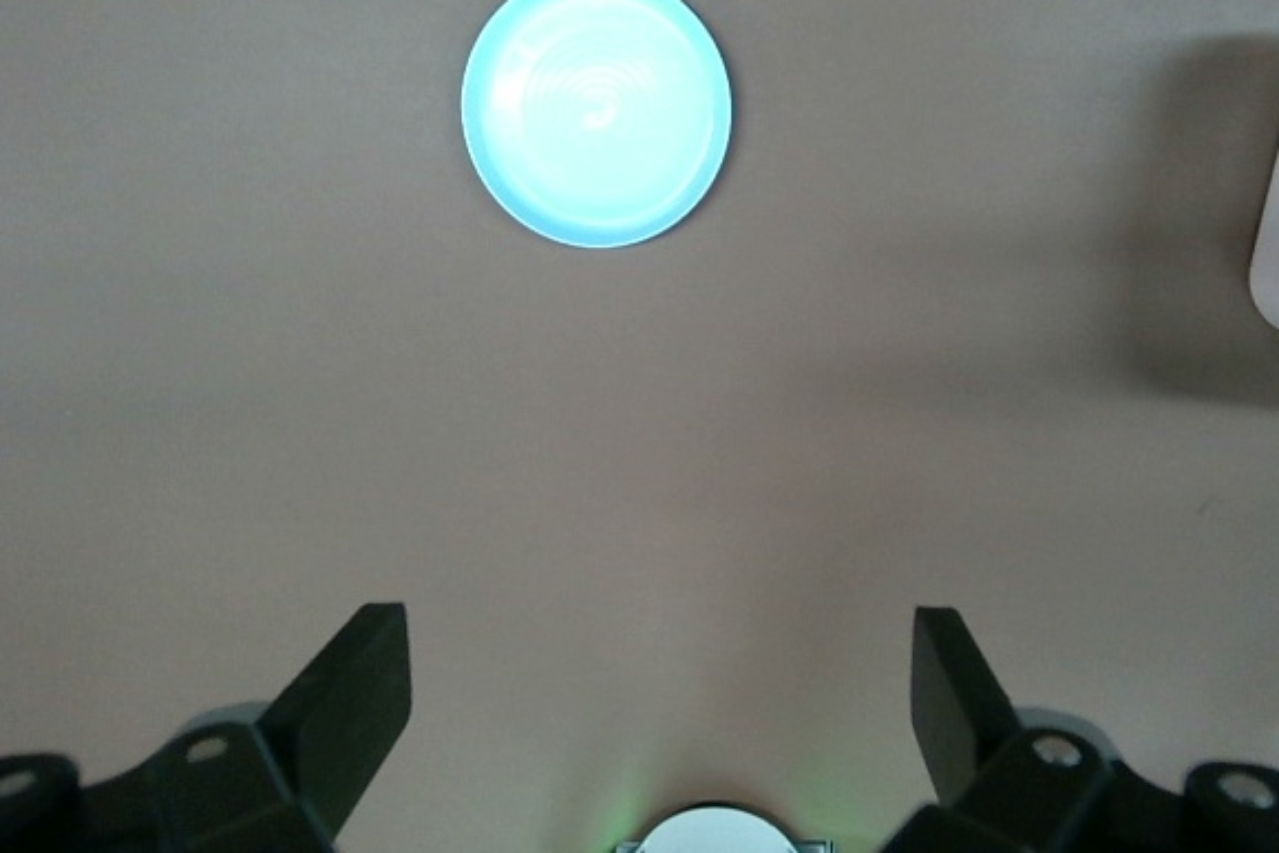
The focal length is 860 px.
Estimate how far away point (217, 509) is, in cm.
68.2
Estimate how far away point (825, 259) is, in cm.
61.6
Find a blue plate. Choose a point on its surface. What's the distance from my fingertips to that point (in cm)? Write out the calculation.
Where the fingertips would meet: pixel (659, 655), depth ~ 16.4 cm
Blue plate: pixel (597, 109), depth ~ 59.2 cm
Ahead = object depth - fingertip depth = 59.2 - 16.4 = 42.8 cm
Right of the fingertips ~ -7.0 cm
Down from the fingertips ~ -21.6 cm
Straight-line distance = sqrt(ahead**2 + right**2 + down**2) = sqrt(42.8**2 + (-7.0)**2 + (-21.6)**2) = 48.4 cm
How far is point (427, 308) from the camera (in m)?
0.637
